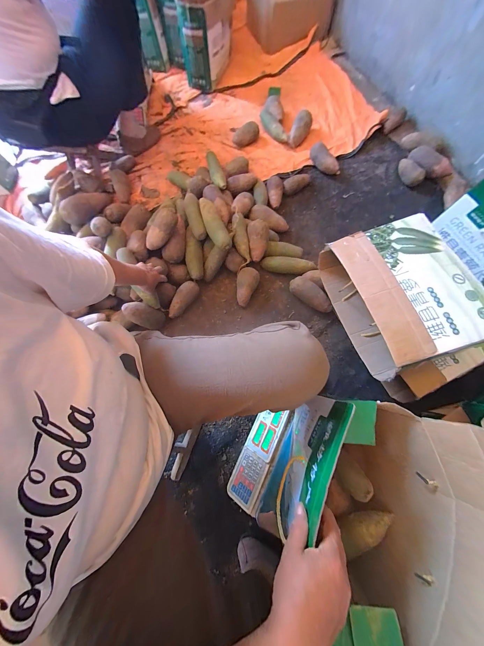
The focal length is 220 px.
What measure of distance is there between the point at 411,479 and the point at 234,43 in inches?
78.85

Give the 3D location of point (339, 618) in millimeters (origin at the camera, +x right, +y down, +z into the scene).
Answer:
(97, 295, 216)

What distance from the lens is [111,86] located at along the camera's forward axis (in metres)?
0.72

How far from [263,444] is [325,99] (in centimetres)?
156.6

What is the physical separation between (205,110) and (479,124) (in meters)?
1.11

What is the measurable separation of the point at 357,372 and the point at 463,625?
50.3 cm

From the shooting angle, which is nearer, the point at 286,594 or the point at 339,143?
the point at 286,594

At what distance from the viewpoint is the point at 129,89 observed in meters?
0.74

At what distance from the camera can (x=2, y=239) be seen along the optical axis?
0.555 feet

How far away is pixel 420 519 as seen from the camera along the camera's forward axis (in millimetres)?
368

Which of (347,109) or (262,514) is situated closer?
(262,514)

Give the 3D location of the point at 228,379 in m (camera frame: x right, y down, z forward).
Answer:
(-0.018, 0.076, 0.290)

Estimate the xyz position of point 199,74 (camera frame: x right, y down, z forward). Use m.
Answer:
(-0.196, -1.154, 1.006)

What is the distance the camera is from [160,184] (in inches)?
37.33

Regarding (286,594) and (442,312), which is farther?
(442,312)

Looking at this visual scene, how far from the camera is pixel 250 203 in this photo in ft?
2.72

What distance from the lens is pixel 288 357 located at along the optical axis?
0.872ft

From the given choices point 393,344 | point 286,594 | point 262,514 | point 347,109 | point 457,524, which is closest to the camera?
point 286,594

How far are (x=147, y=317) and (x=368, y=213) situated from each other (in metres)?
0.95

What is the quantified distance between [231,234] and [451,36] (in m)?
1.00

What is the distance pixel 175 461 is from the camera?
65.0 cm

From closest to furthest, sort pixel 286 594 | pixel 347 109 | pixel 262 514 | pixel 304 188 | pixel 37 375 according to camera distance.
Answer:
pixel 37 375 < pixel 286 594 < pixel 262 514 < pixel 304 188 < pixel 347 109

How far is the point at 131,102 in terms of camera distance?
2.588 ft
